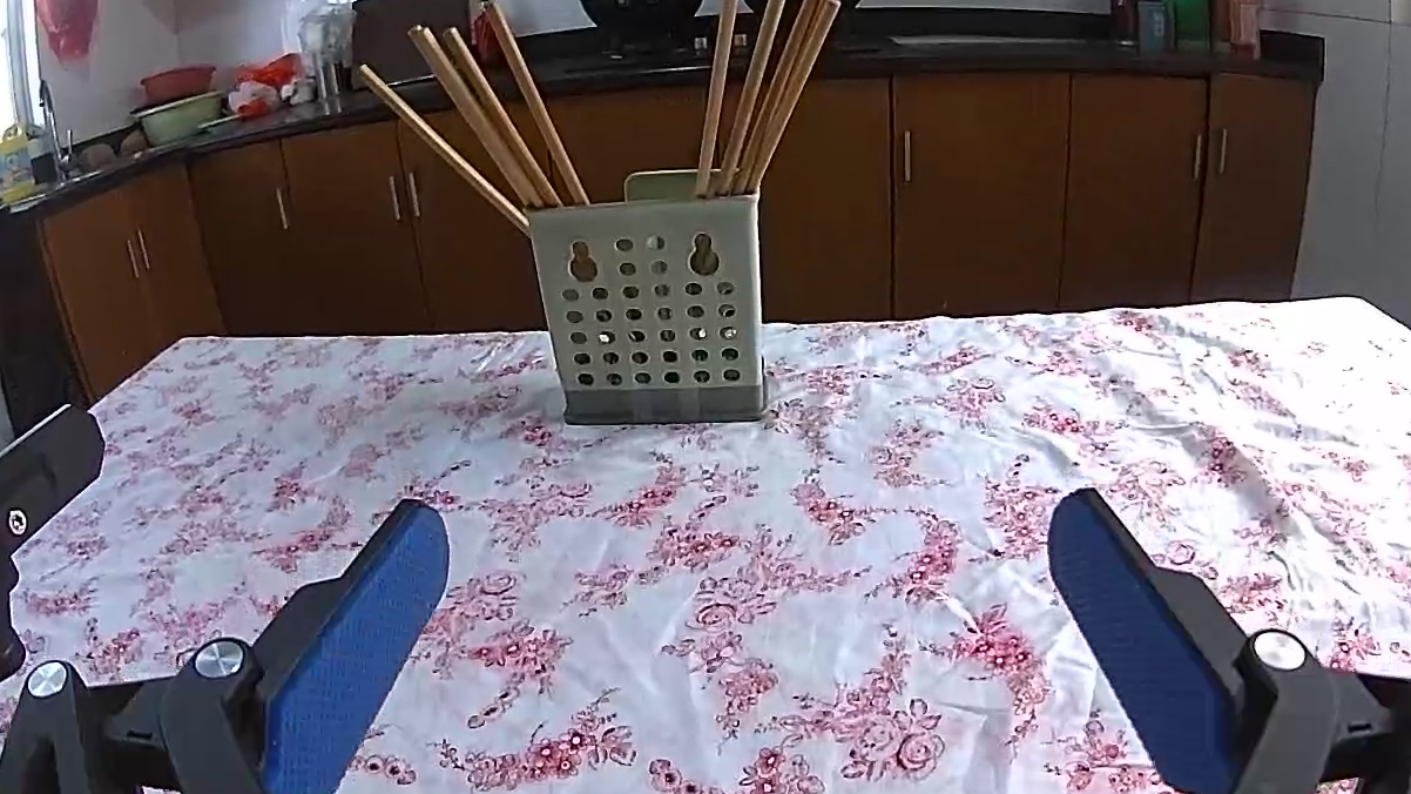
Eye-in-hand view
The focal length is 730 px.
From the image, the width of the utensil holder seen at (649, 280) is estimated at 12.6 centimeters.
